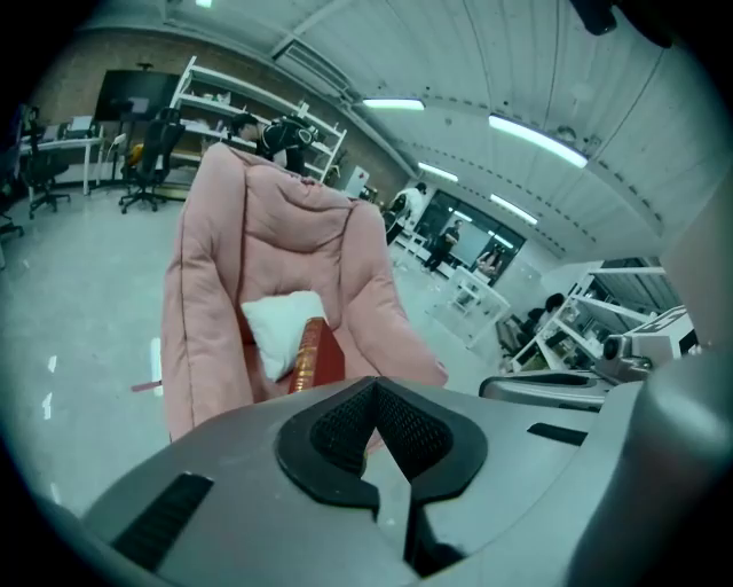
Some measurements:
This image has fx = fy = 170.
the spot at pixel (407, 174) vs the spot at pixel (430, 141) farther = spot at pixel (407, 174)
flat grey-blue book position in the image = Flat grey-blue book not visible.
book visible = Yes.
